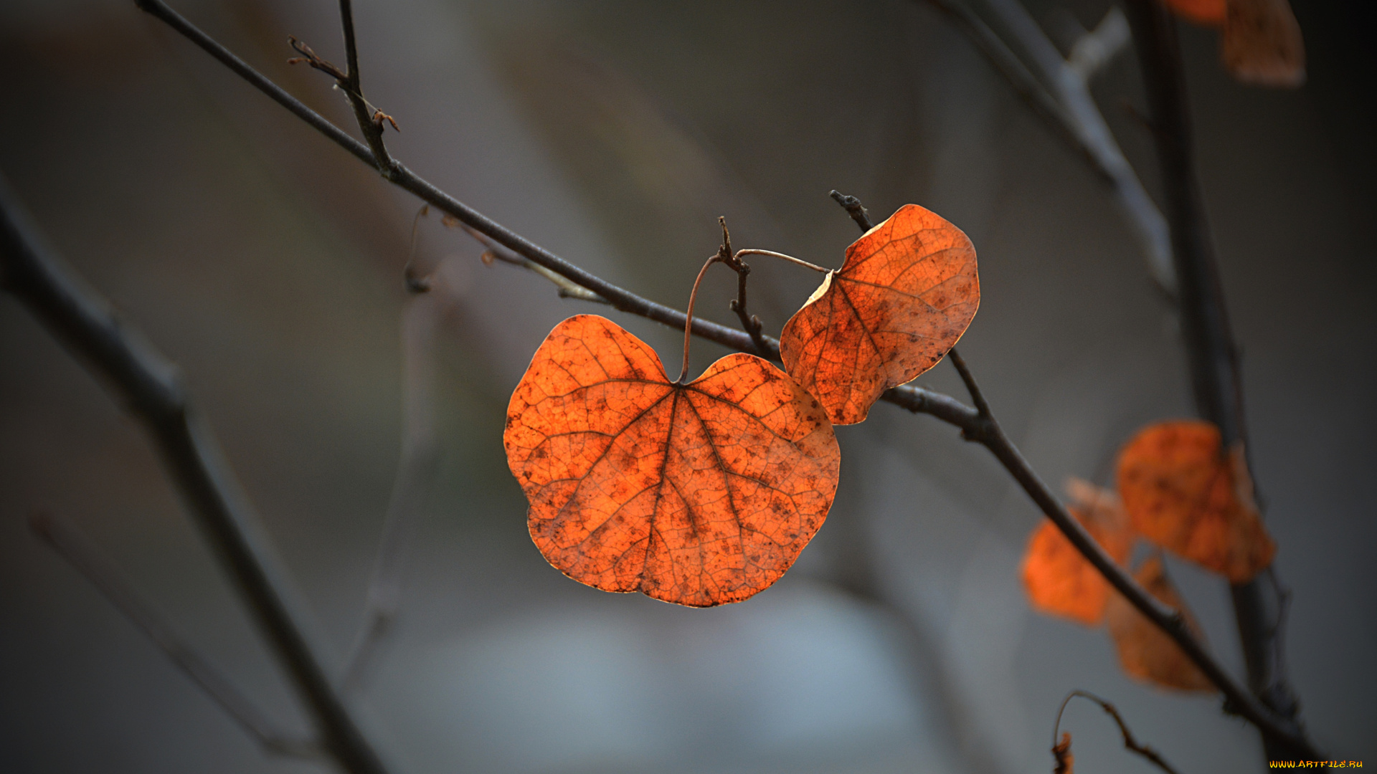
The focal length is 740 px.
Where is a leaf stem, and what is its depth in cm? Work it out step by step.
Location: (690, 313)
Edges: (676, 383), (724, 228)
Span in pixels = sqrt((724 - 676)**2 + (383 - 228)**2) = 162 px
Actual span ~ 2.9 cm
Depth = focal length * actual span / span in pixels = 740 * 2.9 / 162 = 13.2 cm
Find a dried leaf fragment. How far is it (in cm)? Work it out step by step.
Location: (665, 466)
Edges: (508, 416), (822, 518)
Span in pixels = sqrt((822 - 508)**2 + (518 - 416)**2) = 330 px
Actual span ~ 6.4 cm
Depth = focal length * actual span / span in pixels = 740 * 6.4 / 330 = 14.4 cm
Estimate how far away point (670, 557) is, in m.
0.144
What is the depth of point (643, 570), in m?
0.143
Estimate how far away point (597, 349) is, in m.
0.145
